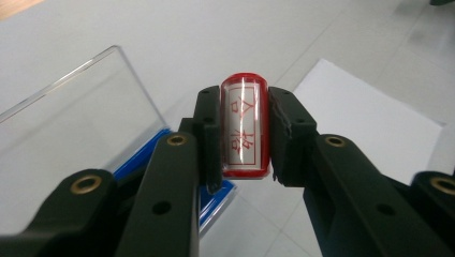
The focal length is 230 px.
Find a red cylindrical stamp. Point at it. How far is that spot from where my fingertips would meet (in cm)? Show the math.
Where the fingertips would meet: pixel (237, 118), depth ≈ 10.8 cm
Red cylindrical stamp: pixel (244, 88), depth ≈ 10.4 cm
Ahead = object depth − fingertip depth = 10.4 − 10.8 = -0.4 cm
Right of the fingertips ≈ 0.3 cm
Down from the fingertips ≈ -1.3 cm
Distance = √(ahead² + right² + down²) = √((-0.4)² + 0.3² + (-1.3)²) = 1.4 cm
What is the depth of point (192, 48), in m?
0.282
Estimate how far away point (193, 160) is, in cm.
7.0
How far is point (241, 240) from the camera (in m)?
0.193
